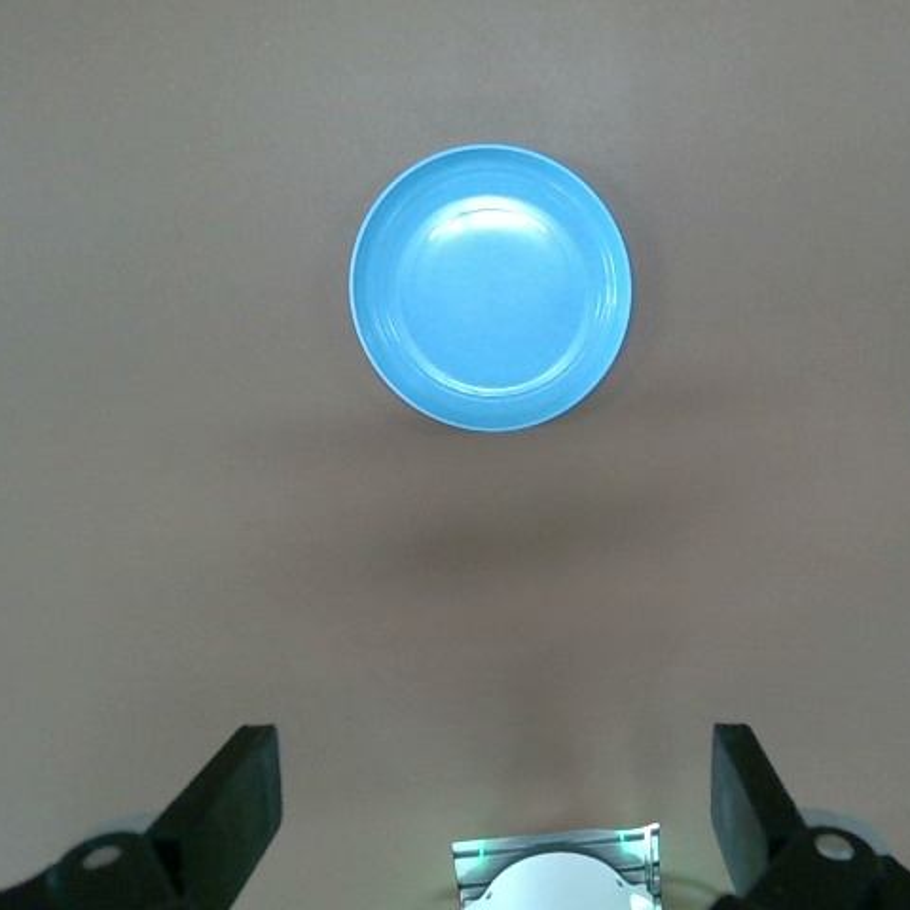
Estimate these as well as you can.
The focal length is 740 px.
L/R of the blue plate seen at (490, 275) w.r.t. gripper: left
the blue plate forward separation from fingertips along the gripper's pointing direction: 15.0 in
the blue plate up/down from approach axis (gripper frame): up by 6.5 in
